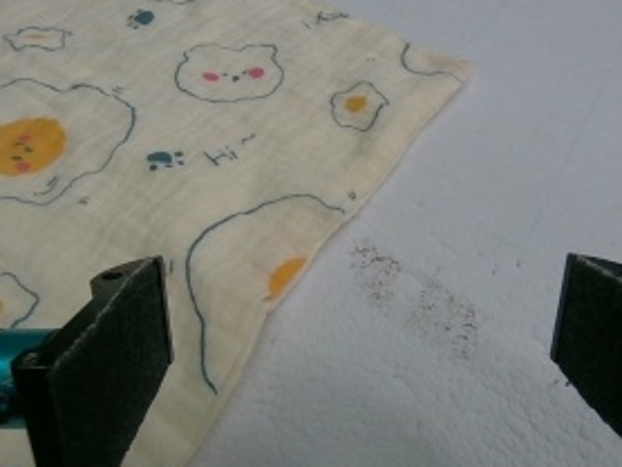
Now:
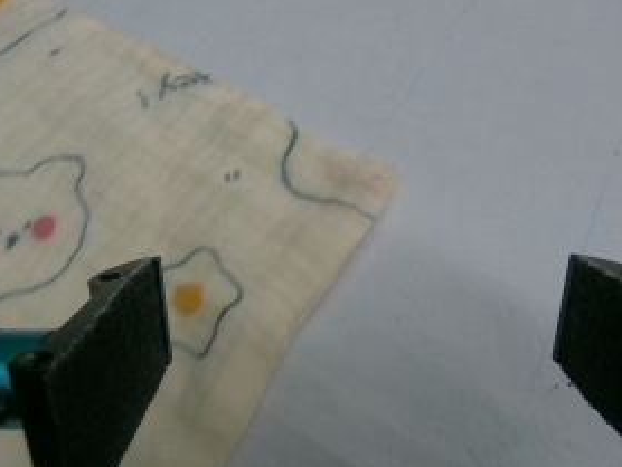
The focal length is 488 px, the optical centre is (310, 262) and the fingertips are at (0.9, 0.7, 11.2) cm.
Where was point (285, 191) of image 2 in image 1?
[403, 69]
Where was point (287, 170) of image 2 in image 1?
[405, 59]
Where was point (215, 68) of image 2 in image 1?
[355, 10]
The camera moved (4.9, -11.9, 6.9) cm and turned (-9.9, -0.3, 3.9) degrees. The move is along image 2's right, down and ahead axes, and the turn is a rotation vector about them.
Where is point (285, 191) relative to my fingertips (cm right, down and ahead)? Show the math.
Match in image 1: (403, 69)
Lens distortion: small
Corrected for the turn = (403, 69) rotated by (9.9, 0.3, -3.9) degrees = (397, -44)
Parallax in y = -44 − 191 = -235 px
Pixels from centre = -44 − 262 = -306 px
Depth = (focal length × move down − pixels from centre × move ahead) ÷ parallax = (488 × (-11.9) − (-306) × 6.9) ÷ (-235) = (-5807.2 − (-2111.4)) ÷ (-235) = -3695.8 ÷ (-235) = 15.7 cm
Right of the camera = (x − centre x) × depth ÷ focal length = (285 − 310) × 15.7 ÷ 488 = -0.8 cm
Down from the camera = (y − centre y) × depth ÷ focal length = (191 − 262) × 15.7 ÷ 488 = -2.3 cm
Offset = (right, down, depth) − fingertips = (-0.8, -2.3, 15.7) − (0.9, 0.7, 11.2) = (-1.7, -3.0, 4.5) cm
Between the fingers? no
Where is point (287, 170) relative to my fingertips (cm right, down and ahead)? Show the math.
Match in image 1: (405, 59)
Lens distortion: small
Corrected for the turn = (405, 59) rotated by (9.9, 0.3, -3.9) degrees = (398, -56)
Parallax in y = -56 − 170 = -226 px
Pixels from centre = -56 − 262 = -318 px
Depth = (focal length × move down − pixels from centre × move ahead) ÷ parallax = (488 × (-11.9) − (-318) × 6.9) ÷ (-226) = (-5807.2 − (-2194.2)) ÷ (-226) = -3613 ÷ (-226) = 16.0 cm
Right of the camera = (x − centre x) × depth ÷ focal length = (287 − 310) × 16.0 ÷ 488 = -0.8 cm
Down from the camera = (y − centre y) × depth ÷ focal length = (170 − 262) × 16.0 ÷ 488 = -3.0 cm
Offset = (right, down, depth) − fingertips = (-0.8, -3.0, 16.0) − (0.9, 0.7, 11.2) = (-1.7, -3.7, 4.8) cm
Between the fingers? no
